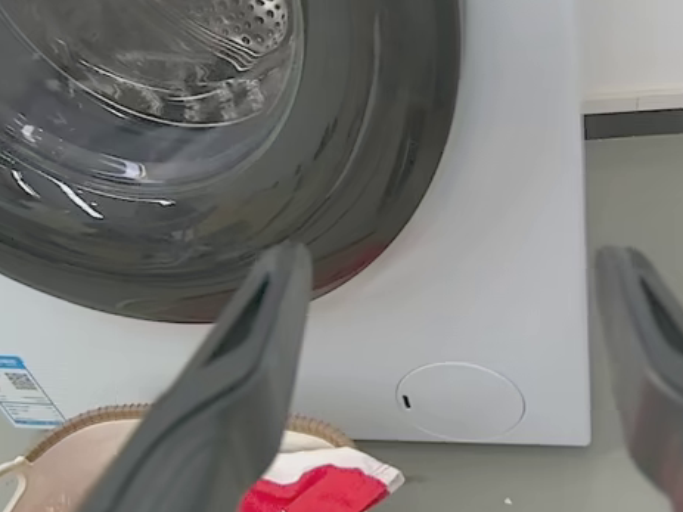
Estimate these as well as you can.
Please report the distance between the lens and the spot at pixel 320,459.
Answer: The depth is 552 mm.
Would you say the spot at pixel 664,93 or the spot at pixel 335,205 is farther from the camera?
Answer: It would be the spot at pixel 664,93.
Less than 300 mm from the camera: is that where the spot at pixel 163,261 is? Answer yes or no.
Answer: no
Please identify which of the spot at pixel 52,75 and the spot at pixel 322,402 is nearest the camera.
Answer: The spot at pixel 52,75, by the look of it.
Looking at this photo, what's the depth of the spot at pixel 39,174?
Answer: Approximately 577 mm.
